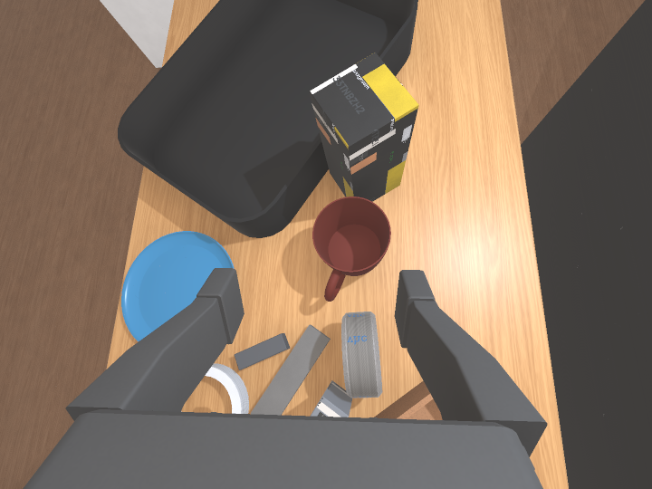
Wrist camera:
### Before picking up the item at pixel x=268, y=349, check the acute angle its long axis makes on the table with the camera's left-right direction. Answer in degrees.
23

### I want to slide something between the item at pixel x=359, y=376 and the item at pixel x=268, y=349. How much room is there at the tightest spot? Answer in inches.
2.8

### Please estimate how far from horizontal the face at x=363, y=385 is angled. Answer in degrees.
38

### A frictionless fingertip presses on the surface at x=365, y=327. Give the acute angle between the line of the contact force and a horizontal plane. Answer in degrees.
51

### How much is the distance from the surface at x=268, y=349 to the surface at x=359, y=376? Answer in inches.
5.0

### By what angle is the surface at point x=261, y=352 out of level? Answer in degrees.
0

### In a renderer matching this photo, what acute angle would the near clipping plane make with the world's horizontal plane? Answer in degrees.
16

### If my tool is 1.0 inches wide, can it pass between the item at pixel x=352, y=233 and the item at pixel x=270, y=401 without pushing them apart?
yep

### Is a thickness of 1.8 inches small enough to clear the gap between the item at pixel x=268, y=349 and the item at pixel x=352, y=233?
yep

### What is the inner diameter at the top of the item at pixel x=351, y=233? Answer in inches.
3.1

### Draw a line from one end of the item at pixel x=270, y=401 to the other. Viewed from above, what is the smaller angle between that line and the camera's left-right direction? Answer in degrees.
56

